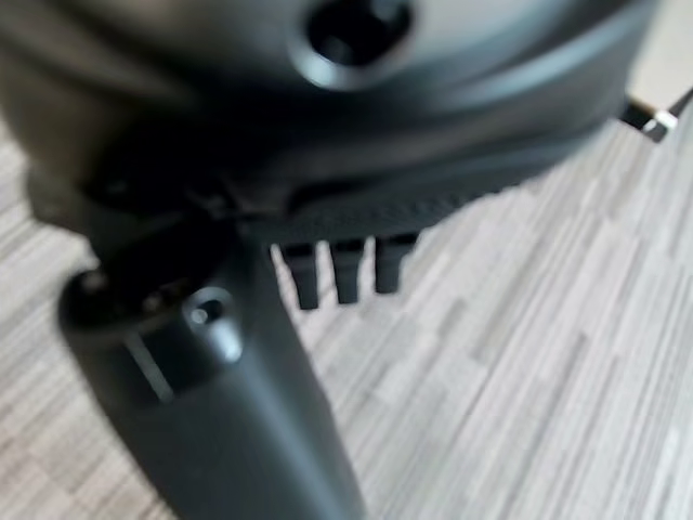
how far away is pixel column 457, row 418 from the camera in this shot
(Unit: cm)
Depth: 49.7 centimetres.
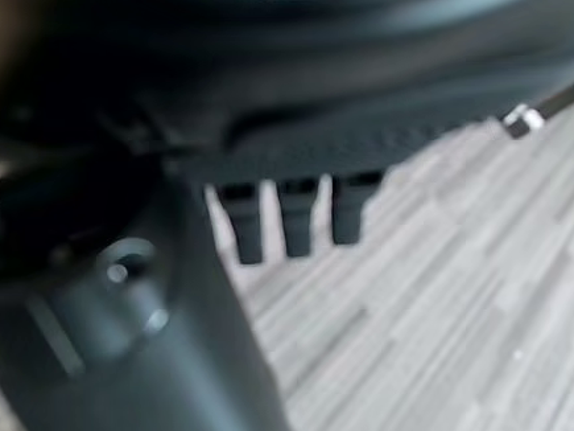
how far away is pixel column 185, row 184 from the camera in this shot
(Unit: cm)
Depth: 6.8 centimetres.
